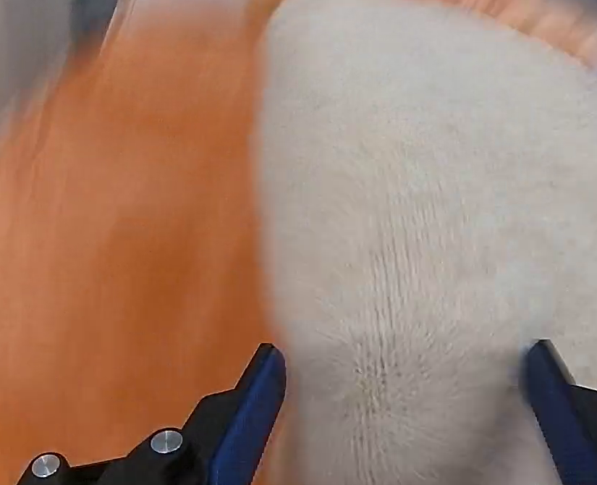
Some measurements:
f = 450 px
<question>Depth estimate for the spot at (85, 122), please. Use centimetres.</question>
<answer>53.7 centimeters</answer>
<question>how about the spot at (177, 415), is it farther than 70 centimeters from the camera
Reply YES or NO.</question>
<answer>NO</answer>
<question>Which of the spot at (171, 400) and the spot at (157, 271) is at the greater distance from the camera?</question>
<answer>the spot at (157, 271)</answer>
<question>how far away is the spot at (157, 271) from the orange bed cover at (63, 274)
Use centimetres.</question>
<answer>8.9 centimeters</answer>
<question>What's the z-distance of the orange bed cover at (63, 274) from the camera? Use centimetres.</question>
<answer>35.6 centimeters</answer>
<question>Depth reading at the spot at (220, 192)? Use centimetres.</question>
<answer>45.8 centimeters</answer>
